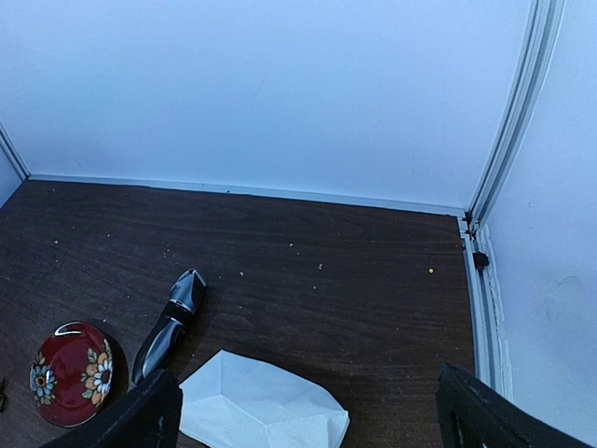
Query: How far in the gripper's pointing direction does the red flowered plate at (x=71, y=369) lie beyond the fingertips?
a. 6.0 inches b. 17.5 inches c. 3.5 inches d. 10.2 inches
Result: a
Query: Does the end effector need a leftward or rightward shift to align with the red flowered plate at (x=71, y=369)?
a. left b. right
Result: a
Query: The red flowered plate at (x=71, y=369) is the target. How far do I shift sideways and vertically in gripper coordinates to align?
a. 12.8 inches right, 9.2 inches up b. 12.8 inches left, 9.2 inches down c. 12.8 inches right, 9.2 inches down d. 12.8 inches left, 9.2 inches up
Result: b
